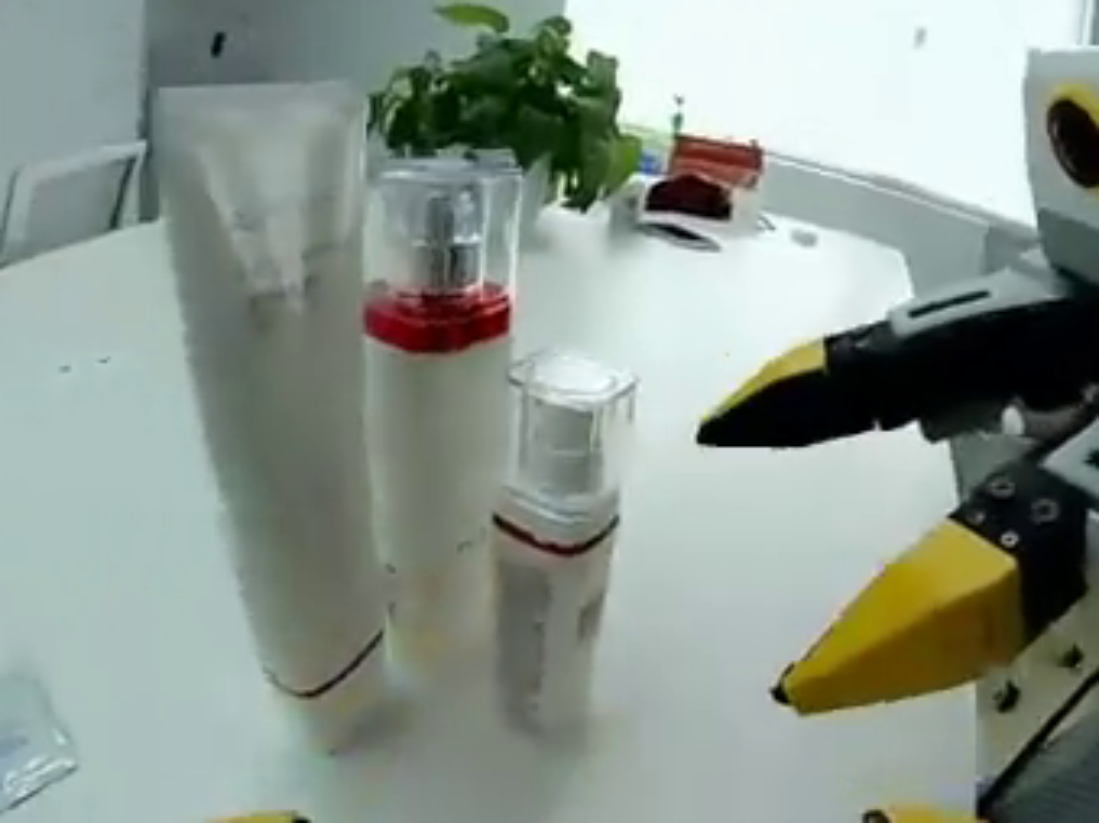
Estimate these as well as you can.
If the arm must grab whichever item is horizontally nearer the left edge of the image, which does it take, the bottle seen at column 555, row 520 or the tube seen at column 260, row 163?
the tube
If the screen darkens row by row starting at the top, which of the tube or the bottle seen at column 555, row 520 goes dark first?
the tube
Were the two exactly the same model, which would appear tinier in this gripper's view, the tube or the potted plant?
the potted plant
If the gripper were lined up over the bottle seen at column 555, row 520 but meant to reach the tube, which way should it shift in the image, right or left?
left
Rebuilding this photo as paper cutout layers, should the tube be placed behind the bottle seen at column 555, row 520?
no
Would the bottle seen at column 555, row 520 need a longer hook than the potted plant to pull it in to the camera?
no
